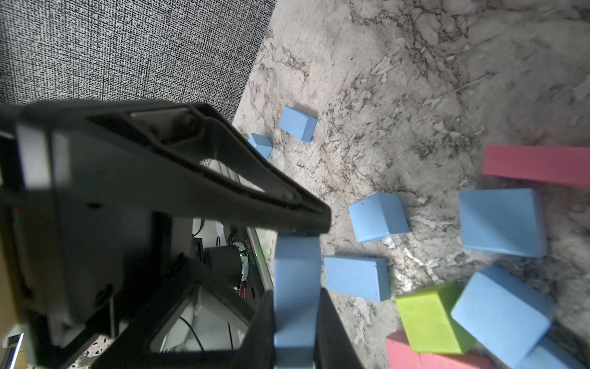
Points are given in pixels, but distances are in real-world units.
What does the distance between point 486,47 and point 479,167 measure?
7.7cm

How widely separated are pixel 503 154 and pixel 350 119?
5.70 inches

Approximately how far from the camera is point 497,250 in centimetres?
12.2

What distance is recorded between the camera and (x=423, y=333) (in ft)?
0.489

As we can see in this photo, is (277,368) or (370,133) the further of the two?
(370,133)

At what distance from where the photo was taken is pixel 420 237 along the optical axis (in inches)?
7.13

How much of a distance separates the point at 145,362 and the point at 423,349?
0.501 ft

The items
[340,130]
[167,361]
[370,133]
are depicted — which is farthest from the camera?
[340,130]

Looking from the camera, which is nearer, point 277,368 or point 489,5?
point 277,368

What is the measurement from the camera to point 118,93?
0.448m

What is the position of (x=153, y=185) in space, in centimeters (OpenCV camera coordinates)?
(-3.9, 0.0, 6.4)

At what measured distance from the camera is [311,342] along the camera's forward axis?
77mm

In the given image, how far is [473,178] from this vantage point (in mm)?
155

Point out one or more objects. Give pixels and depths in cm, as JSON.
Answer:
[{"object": "blue brick", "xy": [295, 275], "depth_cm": 7.2}]

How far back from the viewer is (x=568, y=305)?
0.397 ft

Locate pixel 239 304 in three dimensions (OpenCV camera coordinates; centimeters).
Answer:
(-3.1, 6.3, 13.4)

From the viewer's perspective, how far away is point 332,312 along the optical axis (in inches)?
3.16
